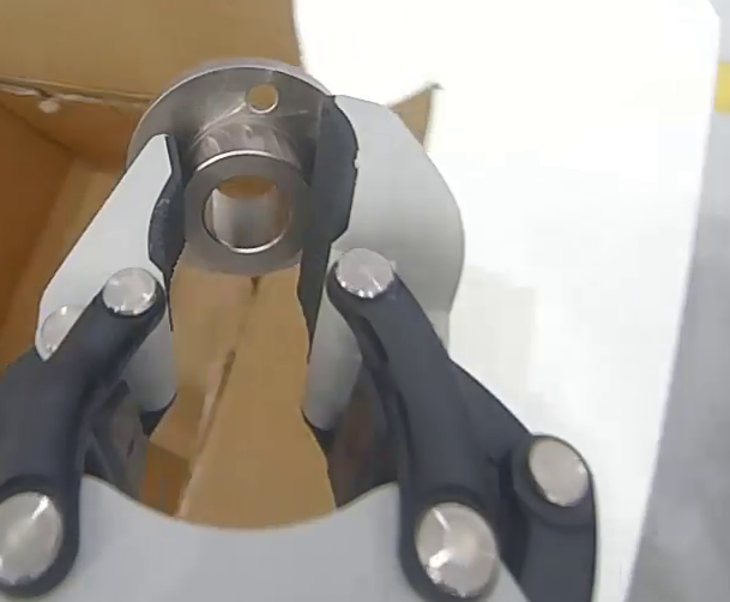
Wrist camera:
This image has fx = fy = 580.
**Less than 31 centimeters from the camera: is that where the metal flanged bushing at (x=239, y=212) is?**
yes

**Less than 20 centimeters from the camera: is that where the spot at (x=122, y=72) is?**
no

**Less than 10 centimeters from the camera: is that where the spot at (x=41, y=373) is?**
yes

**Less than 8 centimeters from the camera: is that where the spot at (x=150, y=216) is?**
no

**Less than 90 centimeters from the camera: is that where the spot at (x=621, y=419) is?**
yes

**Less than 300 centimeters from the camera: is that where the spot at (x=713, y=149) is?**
yes

